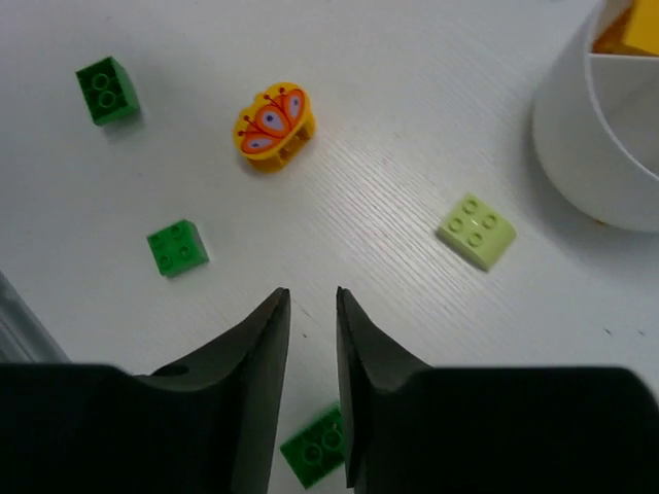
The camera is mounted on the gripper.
Would sliding the butterfly brick at 274,127 a little rightward in the image bring it nearer to the pale green brick at 476,232?
yes
To put a marker next to the pale green brick at 476,232 on the side farthest from the butterfly brick at 274,127, should it go on the right or left of the pale green brick at 476,232 in the photo?
right
